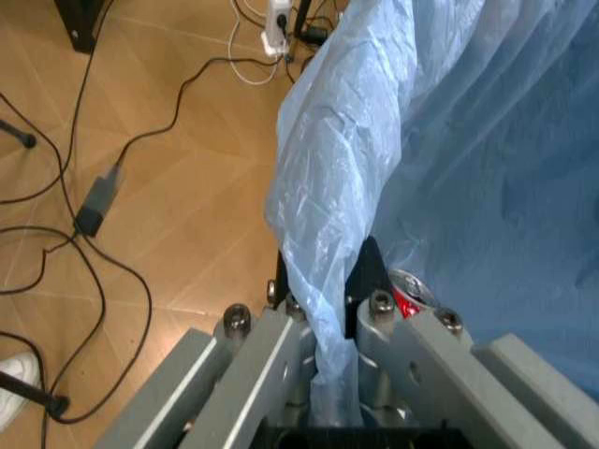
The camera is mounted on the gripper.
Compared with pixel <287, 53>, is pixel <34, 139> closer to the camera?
yes
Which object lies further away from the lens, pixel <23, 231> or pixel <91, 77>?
pixel <91, 77>
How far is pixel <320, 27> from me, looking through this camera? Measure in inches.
50.7
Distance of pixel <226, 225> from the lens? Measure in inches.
36.9
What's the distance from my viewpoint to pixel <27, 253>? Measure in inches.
31.3
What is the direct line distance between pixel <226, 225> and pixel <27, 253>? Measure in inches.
20.3
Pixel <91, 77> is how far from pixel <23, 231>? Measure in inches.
17.1
